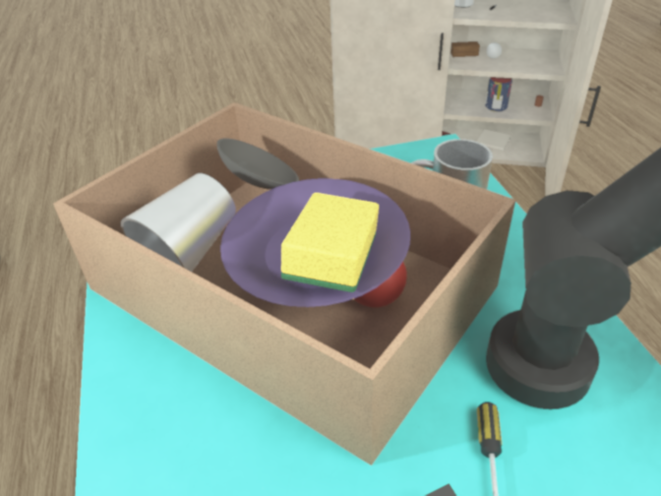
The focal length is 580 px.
- I'd like the distance from the camera to the bowl at pixel (255, 164).
A. 703 millimetres B. 322 millimetres
- A. 703 millimetres
- How far into the scene is the cup at pixel (182, 220), counting from the camera?
A. 1247 millimetres B. 363 millimetres C. 827 millimetres D. 548 millimetres
- D. 548 millimetres
- How much distance separates the camera from the sponge at pixel (330, 242)?
A. 1026 millimetres B. 509 millimetres
- B. 509 millimetres
- Which is the more faraway one, the screwdriver at pixel (490, 437) or the surface at (243, 100)?
A. the surface at (243, 100) B. the screwdriver at pixel (490, 437)
- A. the surface at (243, 100)
- Looking at this photo, what's the depth of the surface at (177, 306)?
A. 546 millimetres B. 388 millimetres C. 1076 millimetres D. 766 millimetres
- A. 546 millimetres
- In this image, which is closer: the surface at (301, 327) or the surface at (63, 257)?
A. the surface at (301, 327) B. the surface at (63, 257)
- A. the surface at (301, 327)
- Let me know the depth of the surface at (203, 325).
A. 1105 millimetres B. 258 millimetres C. 534 millimetres D. 125 millimetres
- C. 534 millimetres
- At what distance from the camera does the surface at (245, 376) appear?
A. 936 millimetres B. 1617 millimetres C. 314 millimetres D. 542 millimetres
- D. 542 millimetres
